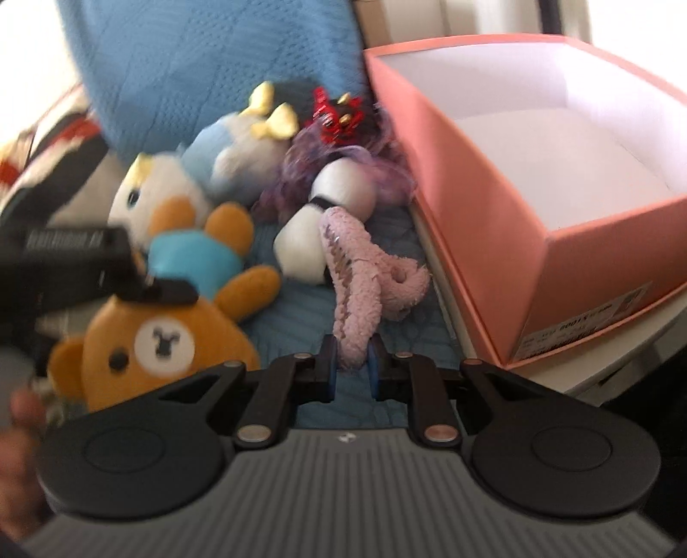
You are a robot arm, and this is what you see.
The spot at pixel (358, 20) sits 28 cm from the camera.
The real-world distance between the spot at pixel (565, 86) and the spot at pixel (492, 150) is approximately 20 cm.
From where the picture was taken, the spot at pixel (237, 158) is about 29 cm away.
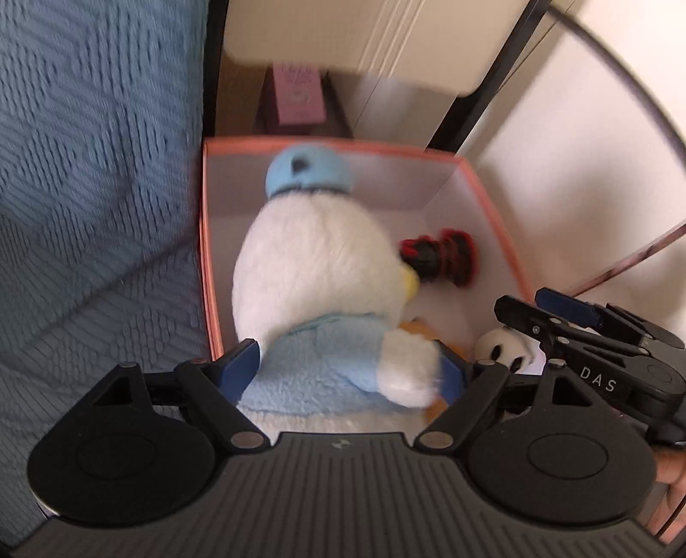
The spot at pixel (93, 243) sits 24 cm from the camera.
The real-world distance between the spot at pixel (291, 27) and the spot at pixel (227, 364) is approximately 21 cm.
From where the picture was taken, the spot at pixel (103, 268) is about 26 cm away.
